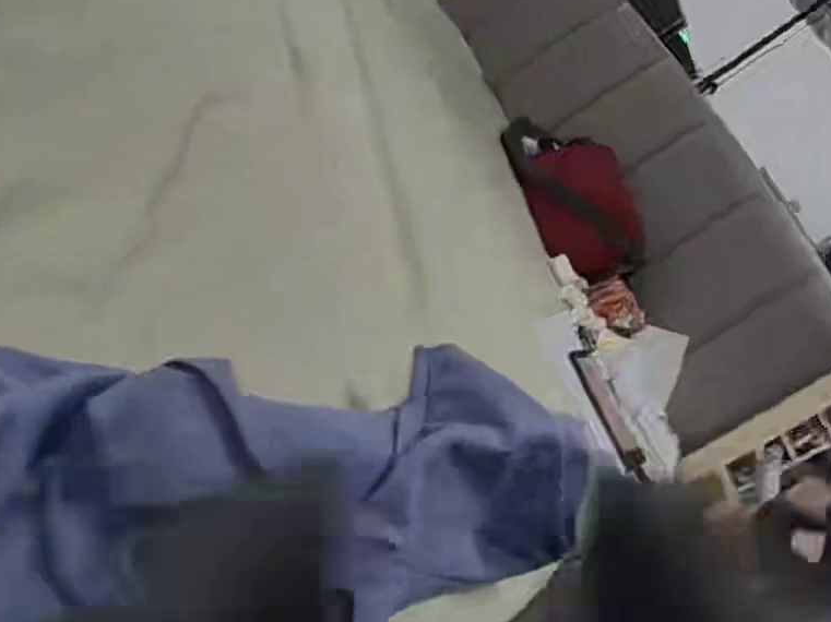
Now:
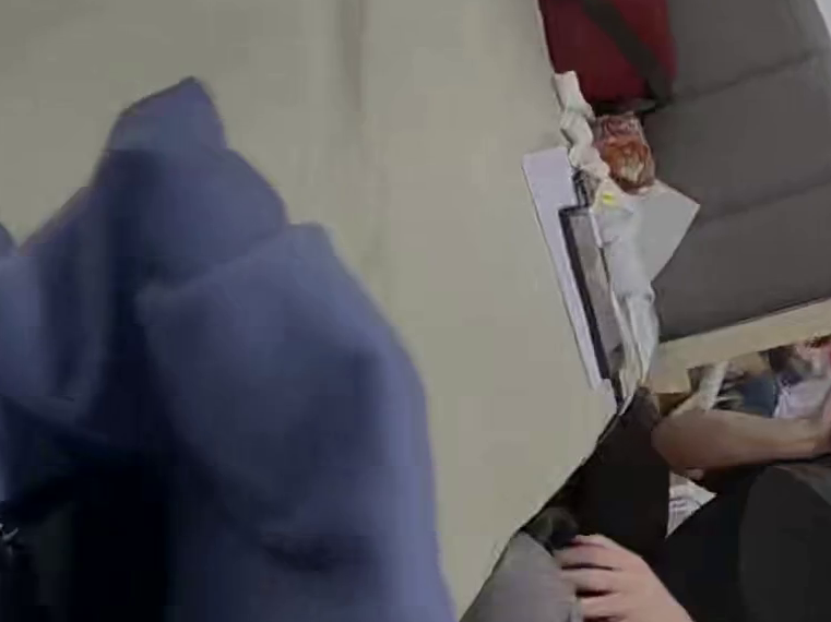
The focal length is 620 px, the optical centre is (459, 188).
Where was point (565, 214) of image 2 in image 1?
[573, 358]
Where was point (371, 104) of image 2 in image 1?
[429, 290]
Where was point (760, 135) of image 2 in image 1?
[723, 270]
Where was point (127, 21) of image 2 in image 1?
[309, 252]
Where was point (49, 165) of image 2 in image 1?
[297, 318]
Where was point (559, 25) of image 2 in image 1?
[547, 221]
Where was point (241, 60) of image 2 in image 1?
[361, 270]
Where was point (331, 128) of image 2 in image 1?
[411, 304]
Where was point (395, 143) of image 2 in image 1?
[447, 312]
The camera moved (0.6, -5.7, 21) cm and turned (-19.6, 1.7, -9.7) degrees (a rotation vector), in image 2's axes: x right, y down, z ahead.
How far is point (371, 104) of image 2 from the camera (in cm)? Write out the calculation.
In image 1: (429, 290)
Lens distortion: small
With the camera's turn undone = (429, 290) rotated by (19.6, -1.7, 9.7) degrees = (412, 69)
Disparity in x = 412 - 371 = 41 px
Pixels from centre = 412 - 459 = -47 px
Depth = (focal length × move right - pixels from centre × move ahead) / disparity = (620 × 0.6 - (-47) × 21) / 41 = (372 - (-987)) / 41 = 1359 / 41 = 33.1 cm
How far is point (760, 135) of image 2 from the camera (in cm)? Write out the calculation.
In image 1: (723, 270)
Lens distortion: too large to triangulate
Depth by eye ≈ 76.6 cm
